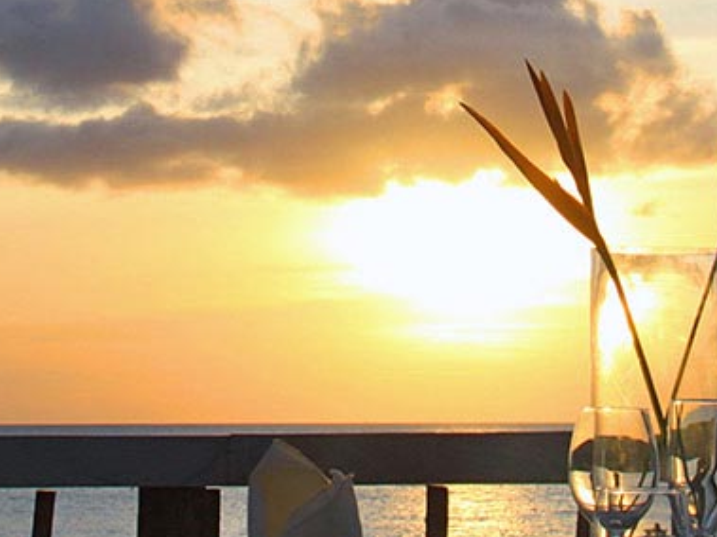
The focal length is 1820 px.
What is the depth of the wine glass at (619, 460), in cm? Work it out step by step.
Edges: (614, 407), (614, 527)
Real size ~ 9.3 cm
Size in pixels = 527 - 407 = 120 px
Depth = focal length * real size / size in pixels = 1820 * 9.3 / 120 = 141.1 cm
